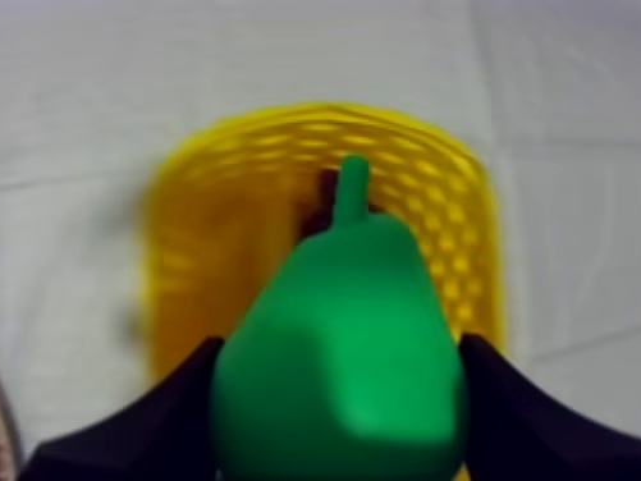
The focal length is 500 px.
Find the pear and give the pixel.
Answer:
(343, 346)

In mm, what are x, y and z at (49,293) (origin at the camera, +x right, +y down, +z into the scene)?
(-187, 36, 304)

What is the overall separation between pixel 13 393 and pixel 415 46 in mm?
399

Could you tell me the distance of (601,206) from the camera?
15.06 inches

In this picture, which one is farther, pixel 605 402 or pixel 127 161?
pixel 605 402

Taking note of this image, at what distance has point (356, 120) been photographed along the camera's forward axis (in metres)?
0.252

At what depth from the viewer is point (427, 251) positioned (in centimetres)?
31.1

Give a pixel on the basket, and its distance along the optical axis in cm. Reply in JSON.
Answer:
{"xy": [201, 218], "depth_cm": 29.9}

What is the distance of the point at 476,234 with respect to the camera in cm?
27.3

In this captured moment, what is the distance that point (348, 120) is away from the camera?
252 millimetres

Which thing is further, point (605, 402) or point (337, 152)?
point (605, 402)

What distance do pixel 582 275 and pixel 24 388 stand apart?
43.8 centimetres

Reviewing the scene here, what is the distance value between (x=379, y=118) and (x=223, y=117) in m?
0.136

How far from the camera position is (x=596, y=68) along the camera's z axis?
40.1 centimetres

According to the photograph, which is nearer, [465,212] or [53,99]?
[465,212]

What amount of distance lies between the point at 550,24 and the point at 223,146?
0.339 m

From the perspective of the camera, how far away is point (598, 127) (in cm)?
39.2

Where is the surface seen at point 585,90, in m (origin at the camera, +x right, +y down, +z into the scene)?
(0.240, -0.140, 0.395)

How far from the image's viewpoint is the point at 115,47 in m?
0.332
